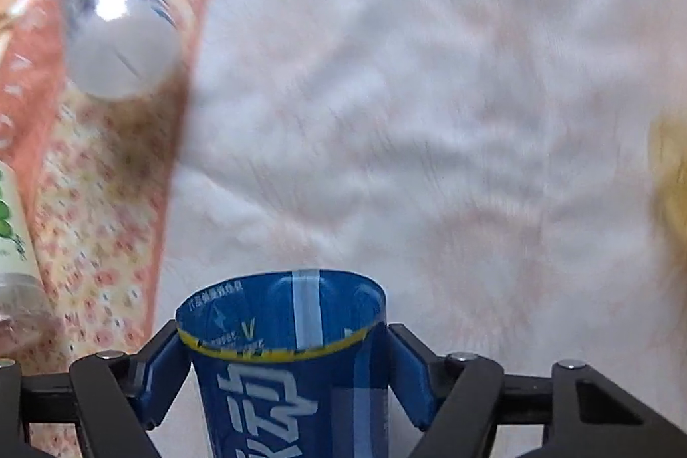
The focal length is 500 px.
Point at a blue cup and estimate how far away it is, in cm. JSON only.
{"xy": [288, 375], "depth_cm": 10.8}
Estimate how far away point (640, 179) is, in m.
0.161
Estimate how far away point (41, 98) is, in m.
0.312
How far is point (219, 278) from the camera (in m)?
0.228
